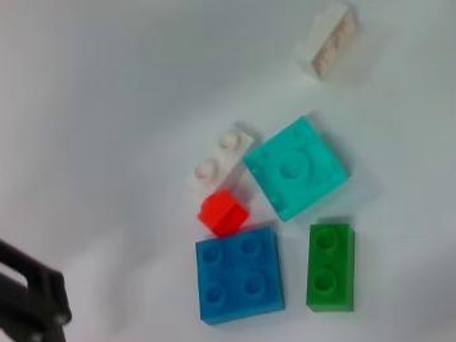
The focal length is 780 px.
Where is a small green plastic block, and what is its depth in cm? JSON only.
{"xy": [332, 239], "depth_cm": 29.4}
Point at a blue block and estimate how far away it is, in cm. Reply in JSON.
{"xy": [238, 266], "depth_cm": 30.0}
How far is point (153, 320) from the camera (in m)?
0.31
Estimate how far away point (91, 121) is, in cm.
36.6
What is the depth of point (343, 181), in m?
0.30
